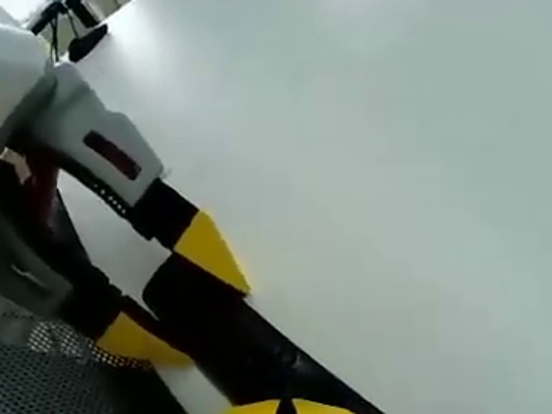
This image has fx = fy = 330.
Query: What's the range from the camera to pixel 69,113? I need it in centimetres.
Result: 8.8 cm
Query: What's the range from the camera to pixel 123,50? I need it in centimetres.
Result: 40.7 cm
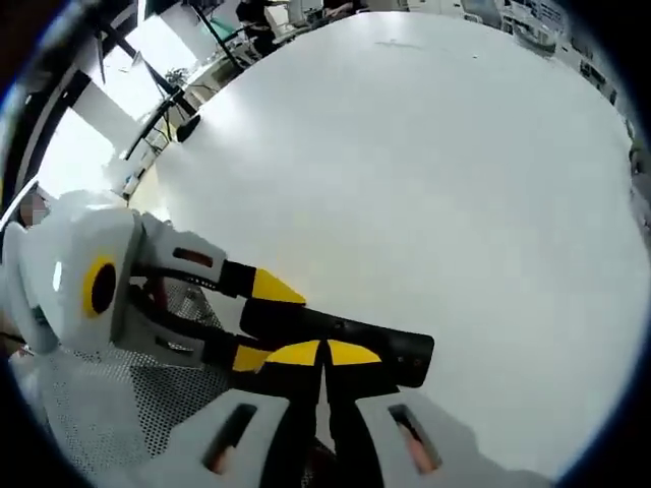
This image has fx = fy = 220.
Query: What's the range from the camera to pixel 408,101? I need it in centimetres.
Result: 21.6 cm
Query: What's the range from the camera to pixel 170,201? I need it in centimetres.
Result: 33.3 cm
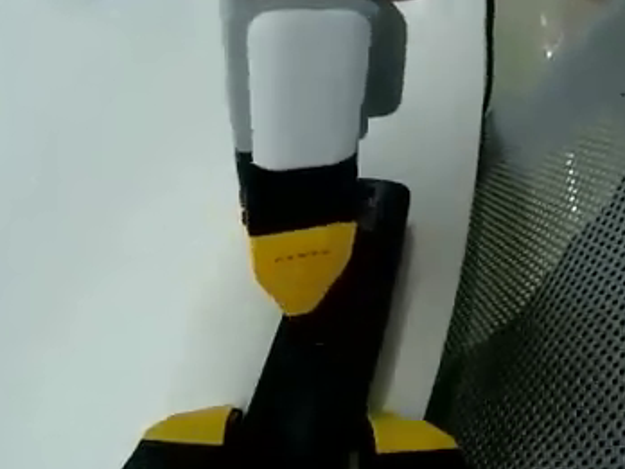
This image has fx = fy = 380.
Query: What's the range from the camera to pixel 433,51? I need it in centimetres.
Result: 26.8 cm
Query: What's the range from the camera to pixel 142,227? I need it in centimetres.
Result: 17.0 cm
